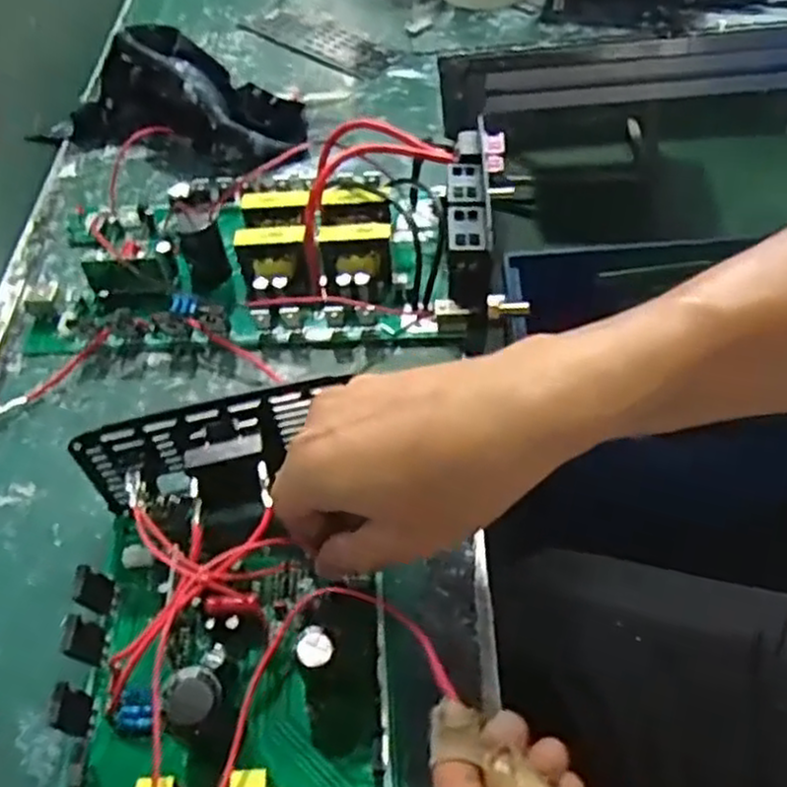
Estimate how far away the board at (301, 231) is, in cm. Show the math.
Edges: (74, 237), (492, 228)
Physical span ≈ 25.0 cm
Apparent span = √((492 - 74)² + (237 - 228)²) = 418 px
Focal length ≈ 750 px
Distance from the camera = focal length · physical span / apparent span = 750 · 25.0 / 418 = 44.9 cm
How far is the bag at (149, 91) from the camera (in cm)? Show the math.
Edges: (27, 140), (306, 122)
Physical span ≈ 20.3 cm
Apparent span = √((306 - 27)² + (140 - 122)²) = 280 px
Distance from the camera = focal length · physical span / apparent span = 750 · 20.3 / 280 = 54.4 cm
